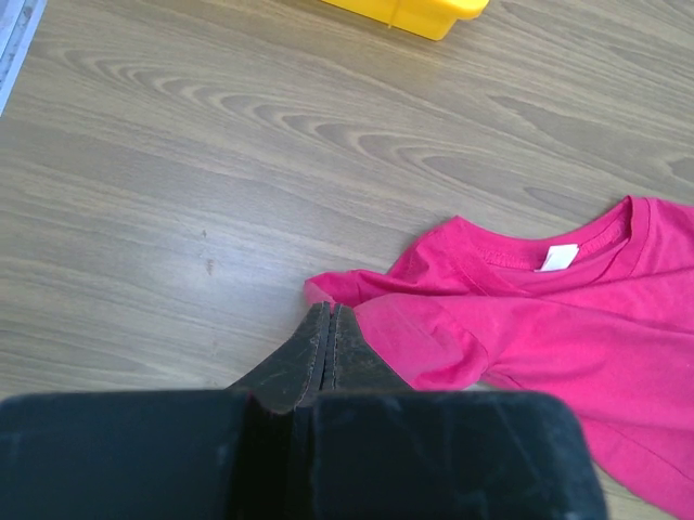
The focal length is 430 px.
Operator: Which is at less depth: the surface at <168, 183> or the surface at <668, 246>?
Robot: the surface at <168, 183>
Operator: How far is the surface at <168, 183> away from the surface at <343, 244>?
Robot: ~14.0 centimeters
Operator: Distance of the surface at <588, 182> from the lens?
Robot: ~38.3 centimeters
Operator: How far away does the surface at <136, 220> sit from the point where this was shot?
Robot: ~31.0 centimeters
Operator: Compute the depth of the surface at <612, 333> in camera coordinates.
Robot: ~34.6 centimeters
Operator: So how far away from us is the surface at <461, 314> in this picture?
Robot: ~31.1 centimeters
